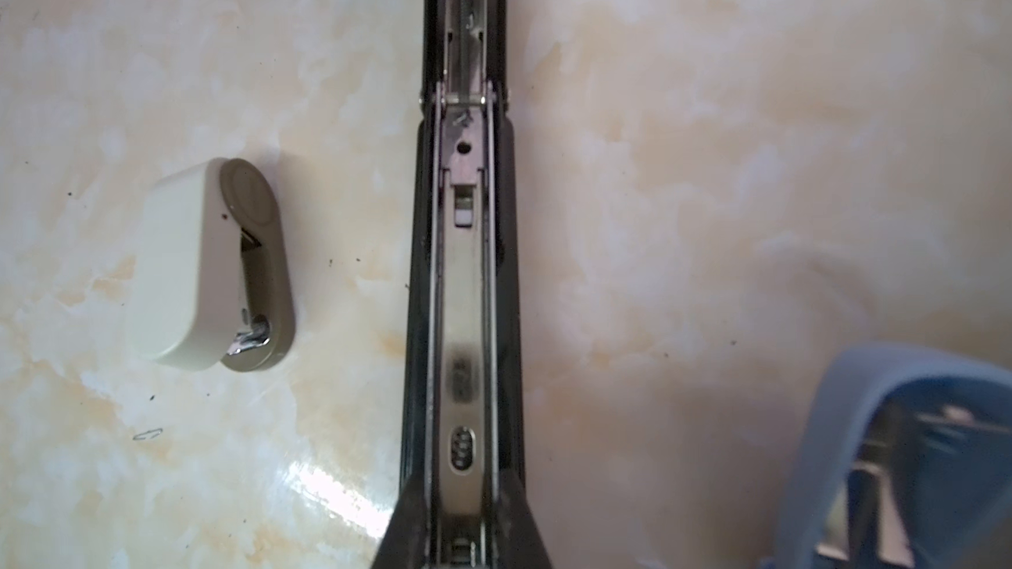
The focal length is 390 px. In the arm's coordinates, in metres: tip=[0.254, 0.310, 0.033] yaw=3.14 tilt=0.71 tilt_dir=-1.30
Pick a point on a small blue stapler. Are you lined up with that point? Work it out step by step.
Small blue stapler: pixel (868, 405)
Going straight down, the gripper lands at: (452, 495)
Gap right in the picture ≈ 0.078 m
Gap up in the picture ≈ 0.022 m
Picture right, in the arm's axes = (cos(yaw), sin(yaw)) = (cos(3.14), sin(3.14)) = (-1.000, 0.002)
Picture up, in the arm's axes = (-sin(yaw), cos(yaw)) = (-0.002, -1.000)
Move = gap right * picture right + gap up * picture up = 0.078 * (-1.000, 0.002) + 0.022 * (-0.002, -1.000) = (-0.078, -0.022) m
New position = tip + move = (0.254, 0.310) + (-0.078, -0.022) = (0.176, 0.288) m
Length of the move = sqrt((-0.078)^2 + (-0.022)^2) = 0.081 m
Lined up (within 0.02 m)? 0.081 >= 0.02, so no
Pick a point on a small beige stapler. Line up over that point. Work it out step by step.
Small beige stapler: pixel (204, 267)
Going straight down, the gripper lands at: (452, 495)
Gap right in the picture ≈ -0.067 m
Gap up in the picture ≈ 0.054 m
Picture right, in the arm's axes = (cos(yaw), sin(yaw)) = (cos(3.14), sin(3.14)) = (-1.000, 0.002)
Picture up, in the arm's axes = (-sin(yaw), cos(yaw)) = (-0.002, -1.000)
Move = gap right * picture right + gap up * picture up = -0.067 * (-1.000, 0.002) + 0.054 * (-0.002, -1.000) = (0.067, -0.054) m
New position = tip + move = (0.254, 0.310) + (0.067, -0.054) = (0.321, 0.256) m
Length of the move = sqrt(0.067^2 + (-0.054)^2) = 0.086 m
Lined up before the move (within 0.02 m)? 0.086 >= 0.02, so no
